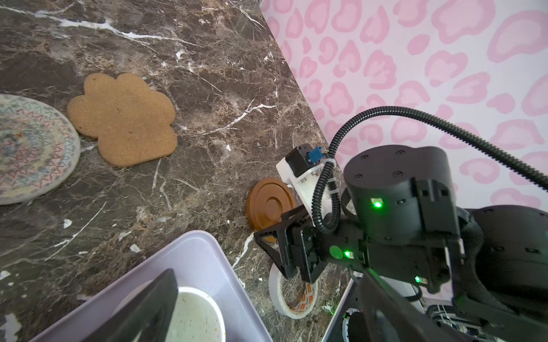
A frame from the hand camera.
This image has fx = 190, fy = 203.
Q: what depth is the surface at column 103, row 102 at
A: 24.2 centimetres.
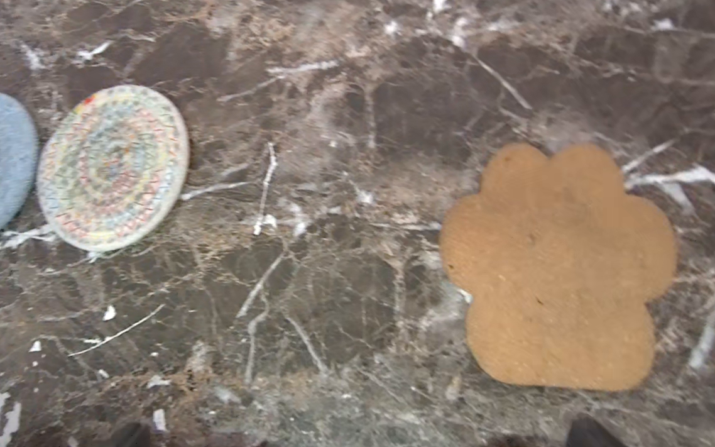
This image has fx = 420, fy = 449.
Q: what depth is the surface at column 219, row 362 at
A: 25.0 centimetres.
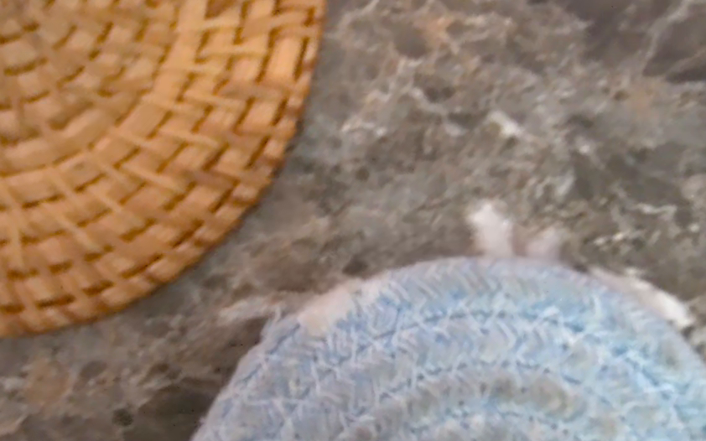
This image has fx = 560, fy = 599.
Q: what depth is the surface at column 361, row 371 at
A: 9.1 centimetres.
